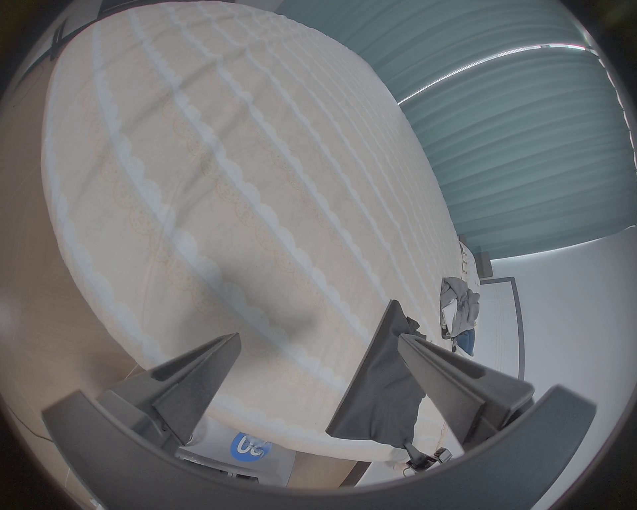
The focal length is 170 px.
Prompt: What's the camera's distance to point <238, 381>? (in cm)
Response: 11.9 cm.

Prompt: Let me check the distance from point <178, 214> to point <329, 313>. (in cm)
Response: 17.9 cm.

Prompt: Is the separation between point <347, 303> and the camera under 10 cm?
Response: No.

